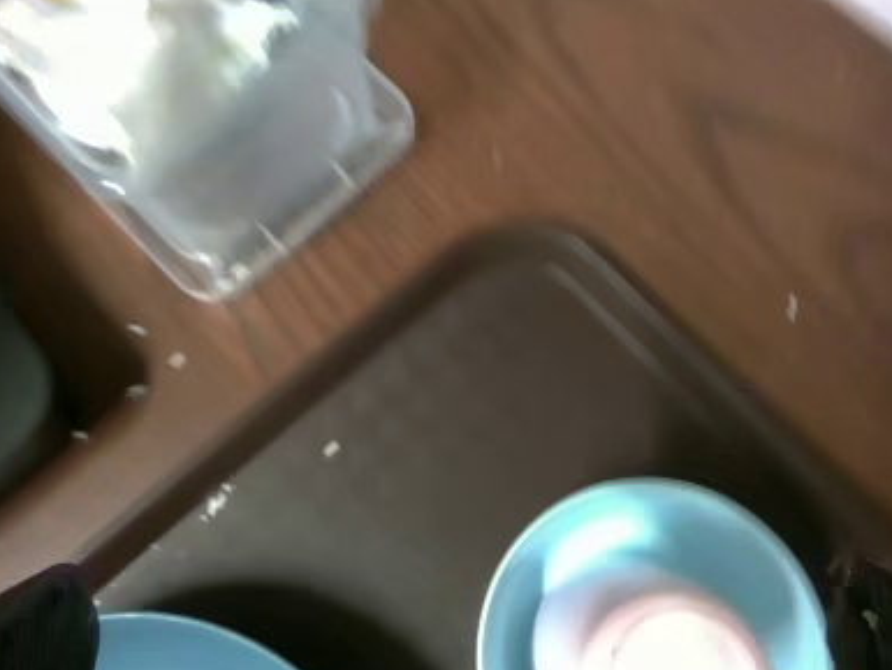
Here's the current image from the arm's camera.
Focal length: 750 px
1. Does a move to the right take the gripper toward the small light blue bowl seen at (661, 525)?
(A) No
(B) Yes
B
2. Considering only the image's vertical axis, to reach the small light blue bowl seen at (661, 525), which way does the small white cup need to move?
(A) down
(B) up
B
3. Seen in this image, does the gripper lie left or right of the small white cup?
(A) right
(B) left
B
